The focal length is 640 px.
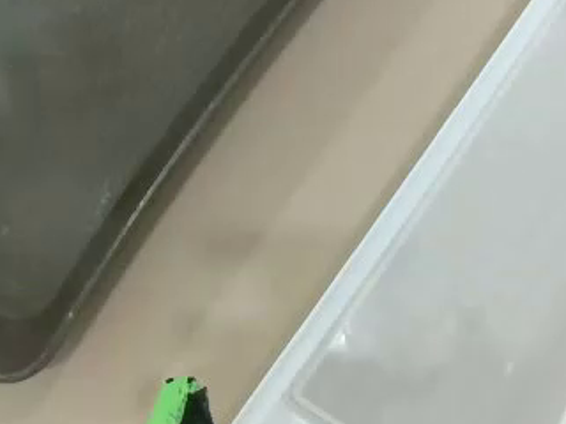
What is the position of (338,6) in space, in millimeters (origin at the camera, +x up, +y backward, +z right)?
(87, -263, 22)

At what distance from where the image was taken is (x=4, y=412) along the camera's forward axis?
0.248m

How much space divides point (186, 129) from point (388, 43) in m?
0.090

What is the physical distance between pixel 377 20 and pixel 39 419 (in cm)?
21.9

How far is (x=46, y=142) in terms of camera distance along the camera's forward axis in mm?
255

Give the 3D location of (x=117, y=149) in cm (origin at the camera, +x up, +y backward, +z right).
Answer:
(2.5, -25.4, -6.7)

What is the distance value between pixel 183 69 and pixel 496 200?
13.8 centimetres

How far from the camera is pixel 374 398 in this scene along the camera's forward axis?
24.5 centimetres

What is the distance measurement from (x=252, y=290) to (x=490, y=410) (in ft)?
0.356

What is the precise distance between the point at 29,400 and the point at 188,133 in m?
0.128

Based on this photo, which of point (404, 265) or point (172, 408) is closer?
point (172, 408)

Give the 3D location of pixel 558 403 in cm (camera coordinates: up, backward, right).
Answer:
(-8.1, -24.3, 11.3)

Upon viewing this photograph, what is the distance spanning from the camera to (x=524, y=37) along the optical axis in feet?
0.606

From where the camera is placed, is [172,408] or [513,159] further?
[513,159]

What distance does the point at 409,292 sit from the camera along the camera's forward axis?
249 millimetres

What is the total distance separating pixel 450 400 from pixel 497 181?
0.092 metres

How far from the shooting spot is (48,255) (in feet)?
0.819

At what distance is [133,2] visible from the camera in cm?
26.0

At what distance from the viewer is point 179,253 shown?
25.3cm

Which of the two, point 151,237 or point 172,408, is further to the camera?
point 151,237

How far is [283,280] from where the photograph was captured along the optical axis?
25.2 cm
